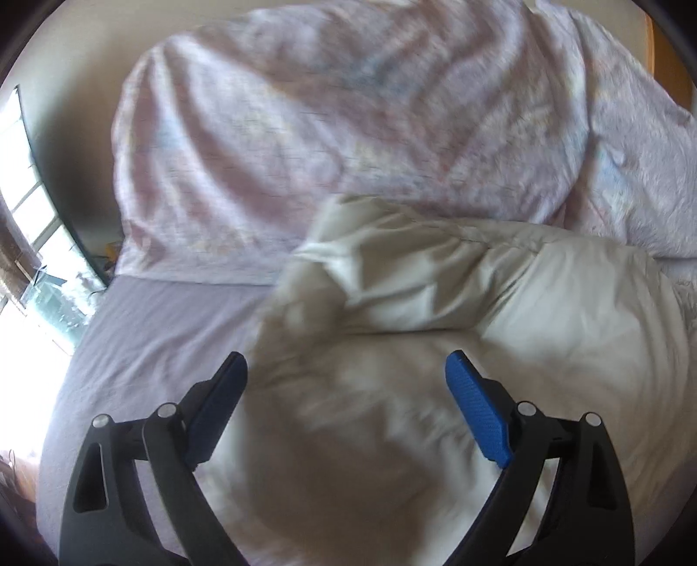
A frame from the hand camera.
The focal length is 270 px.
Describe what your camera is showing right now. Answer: My gripper is open in front of a bed with a lilac sheet, a rumpled pale grey-beige cover and a pink patterned cloth behind it, with a bright window on the left.
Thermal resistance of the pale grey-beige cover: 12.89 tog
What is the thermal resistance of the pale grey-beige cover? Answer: 12.89 tog
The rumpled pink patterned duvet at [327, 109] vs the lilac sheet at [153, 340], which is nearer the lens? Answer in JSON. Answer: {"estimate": "rumpled pink patterned duvet"}
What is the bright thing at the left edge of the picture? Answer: It looks like a window with daylight coming through.
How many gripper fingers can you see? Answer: There are two gripper fingers in view.
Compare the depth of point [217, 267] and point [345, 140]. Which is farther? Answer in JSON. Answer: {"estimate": "point [217, 267]"}
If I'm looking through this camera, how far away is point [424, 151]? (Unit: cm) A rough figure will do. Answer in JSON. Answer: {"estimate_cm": 17}
